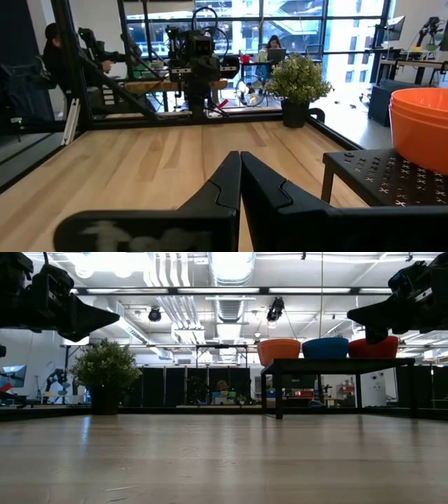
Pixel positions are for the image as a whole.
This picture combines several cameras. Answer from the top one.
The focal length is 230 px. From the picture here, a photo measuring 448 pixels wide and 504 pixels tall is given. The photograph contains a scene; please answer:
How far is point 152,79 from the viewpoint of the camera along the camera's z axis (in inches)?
69.21

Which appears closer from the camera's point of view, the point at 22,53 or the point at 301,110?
the point at 301,110

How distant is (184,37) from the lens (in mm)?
608

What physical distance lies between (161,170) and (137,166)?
62 millimetres

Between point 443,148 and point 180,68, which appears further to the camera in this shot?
point 180,68

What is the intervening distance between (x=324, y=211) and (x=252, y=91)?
4.18 m

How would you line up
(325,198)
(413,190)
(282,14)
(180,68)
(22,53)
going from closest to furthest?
(413,190) → (325,198) → (180,68) → (22,53) → (282,14)

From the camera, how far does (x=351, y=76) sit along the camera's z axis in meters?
4.69

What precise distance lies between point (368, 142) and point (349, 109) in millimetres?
1529

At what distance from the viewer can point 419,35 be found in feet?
11.00

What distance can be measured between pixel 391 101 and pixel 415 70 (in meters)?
4.24

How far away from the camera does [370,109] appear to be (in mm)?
3408

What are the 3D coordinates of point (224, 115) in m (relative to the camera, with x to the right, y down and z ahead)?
(0.007, -0.036, 0.783)

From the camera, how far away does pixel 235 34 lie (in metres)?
4.46

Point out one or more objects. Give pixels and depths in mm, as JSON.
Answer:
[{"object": "table", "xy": [154, 157], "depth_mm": 539}]

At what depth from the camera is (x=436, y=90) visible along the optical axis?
247 millimetres

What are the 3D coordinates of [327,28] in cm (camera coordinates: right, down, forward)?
(208.6, -193.4, 448.3)

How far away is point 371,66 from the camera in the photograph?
15.129ft
